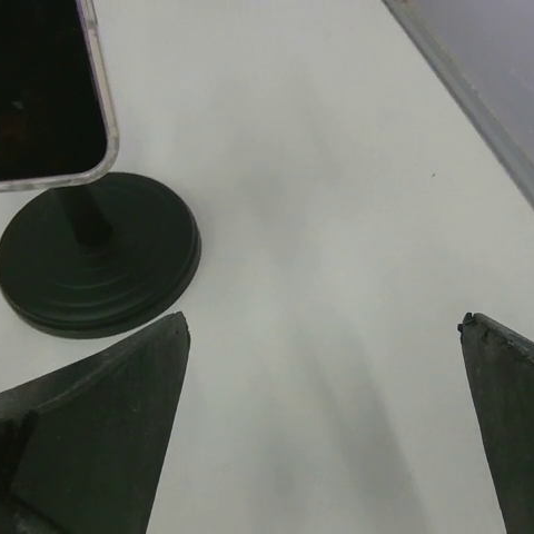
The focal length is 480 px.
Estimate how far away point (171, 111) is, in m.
0.364
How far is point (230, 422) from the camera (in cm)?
23.8
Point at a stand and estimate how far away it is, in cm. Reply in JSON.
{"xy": [100, 241], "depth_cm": 27.5}
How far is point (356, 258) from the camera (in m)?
0.298
